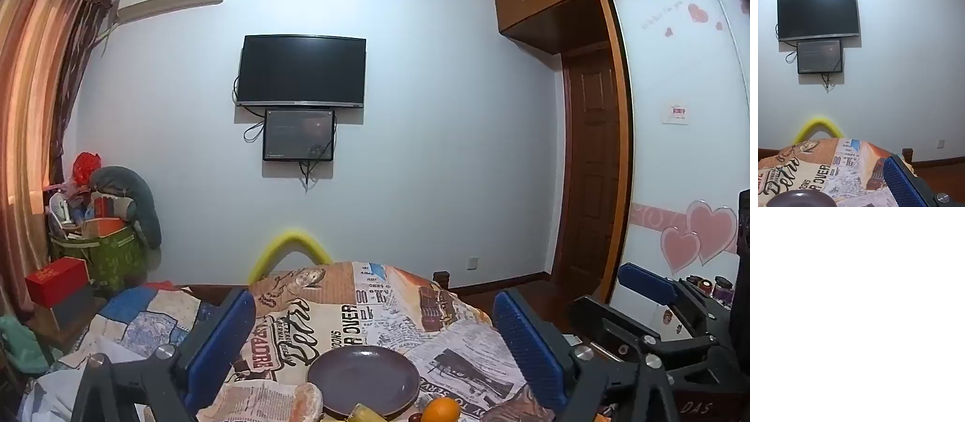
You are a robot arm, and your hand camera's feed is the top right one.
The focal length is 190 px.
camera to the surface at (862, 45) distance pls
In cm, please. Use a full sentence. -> The surface at (862, 45) appears at a camera distance of 164.3cm.
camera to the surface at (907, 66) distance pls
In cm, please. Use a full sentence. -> The surface at (907, 66) appears at a camera distance of 170.5cm.
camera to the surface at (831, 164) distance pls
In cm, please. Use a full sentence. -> The surface at (831, 164) appears at a camera distance of 74.2cm.
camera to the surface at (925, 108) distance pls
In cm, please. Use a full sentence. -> The surface at (925, 108) appears at a camera distance of 178.0cm.
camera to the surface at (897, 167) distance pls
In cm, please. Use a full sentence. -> The surface at (897, 167) appears at a camera distance of 11.2cm.
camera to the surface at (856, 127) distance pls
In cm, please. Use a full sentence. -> The surface at (856, 127) appears at a camera distance of 174.5cm.
